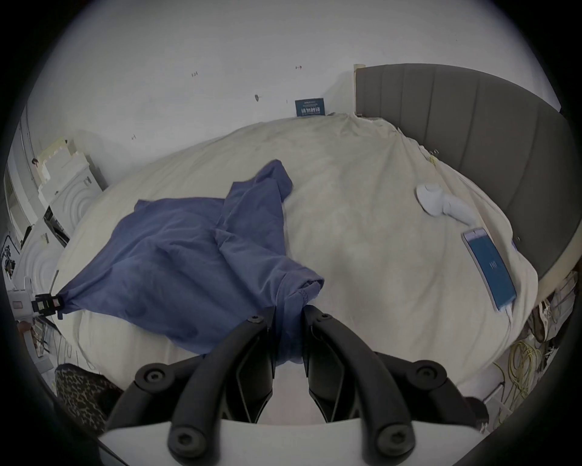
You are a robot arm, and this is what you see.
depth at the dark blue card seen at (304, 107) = 88.5cm
